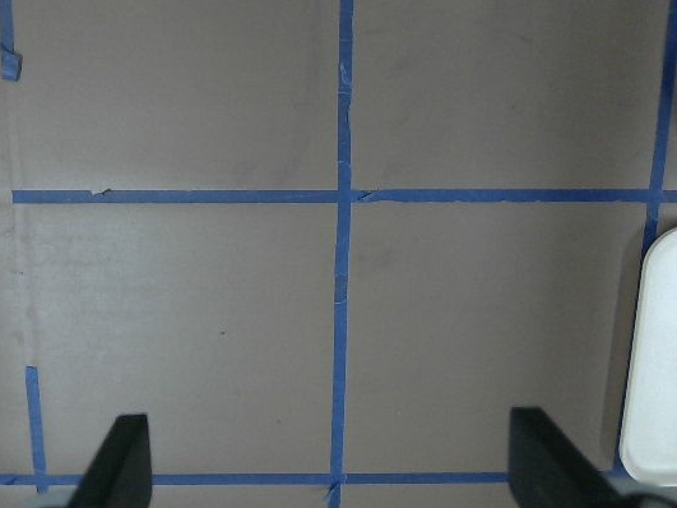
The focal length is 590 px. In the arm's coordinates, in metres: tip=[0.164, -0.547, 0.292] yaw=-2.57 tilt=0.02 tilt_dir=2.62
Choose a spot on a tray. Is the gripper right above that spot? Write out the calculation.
Tray: at (659, 364)
Spot straight below the gripper: (294, 235)
Error right in the picture ~ 0.295 m
Error up in the picture ~ -0.113 m
Picture right, in the arm's axes = (cos(yaw), sin(yaw)) = (cos(-2.57), sin(-2.57)) = (-0.841, -0.541)
Picture up, in the arm's axes = (-sin(yaw), cos(yaw)) = (0.541, -0.841)
Move = error right * picture right + error up * picture up = 0.295 * (-0.841, -0.541) + (-0.113) * (0.541, -0.841) = (-0.309, -0.065) m
New position = tip + move = (0.164, -0.547) + (-0.309, -0.065) = (-0.145, -0.612) m
Length of the move = sqrt((-0.309)**2 + (-0.065)**2) = 0.316 m
Lined up (within 0.02 m)? 0.316 >= 0.02, so no
